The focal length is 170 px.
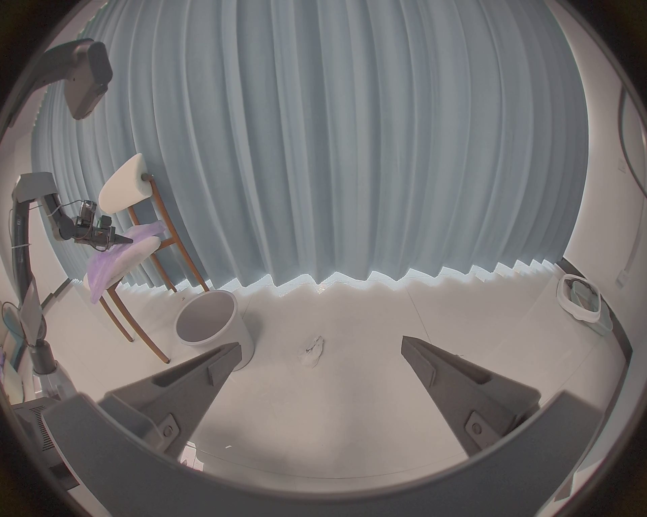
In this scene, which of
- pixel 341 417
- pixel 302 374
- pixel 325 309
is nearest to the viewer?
pixel 341 417

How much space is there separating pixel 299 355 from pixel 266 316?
23.0 centimetres

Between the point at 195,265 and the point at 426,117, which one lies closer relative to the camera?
the point at 426,117

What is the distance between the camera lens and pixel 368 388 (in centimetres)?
44.7

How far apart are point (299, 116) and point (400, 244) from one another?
2.211 ft

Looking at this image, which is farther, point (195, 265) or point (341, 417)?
point (195, 265)

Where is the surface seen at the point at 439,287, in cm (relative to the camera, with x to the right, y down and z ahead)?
(58.6, 14.1, 76.8)

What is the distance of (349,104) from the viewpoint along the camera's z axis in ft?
1.469

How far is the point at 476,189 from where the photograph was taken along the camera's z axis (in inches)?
22.92

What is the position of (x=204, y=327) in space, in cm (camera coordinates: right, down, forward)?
(-46.7, 26.9, 57.9)

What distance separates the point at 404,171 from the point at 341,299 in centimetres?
58.6

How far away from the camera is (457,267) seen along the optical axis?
0.840 meters

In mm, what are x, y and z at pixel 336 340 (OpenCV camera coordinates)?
(48, 292, 597)

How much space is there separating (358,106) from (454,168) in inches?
17.53

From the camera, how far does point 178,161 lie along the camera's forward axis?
0.550 metres

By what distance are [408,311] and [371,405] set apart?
40.5 cm

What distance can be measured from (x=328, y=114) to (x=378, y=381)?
88.8 centimetres

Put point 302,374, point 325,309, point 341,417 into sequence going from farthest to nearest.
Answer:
point 325,309
point 302,374
point 341,417

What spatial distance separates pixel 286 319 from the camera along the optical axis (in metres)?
0.684

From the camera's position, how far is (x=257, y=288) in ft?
2.735

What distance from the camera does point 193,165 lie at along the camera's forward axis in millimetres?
601

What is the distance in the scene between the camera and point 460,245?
2.499 ft

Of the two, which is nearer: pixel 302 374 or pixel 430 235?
pixel 302 374
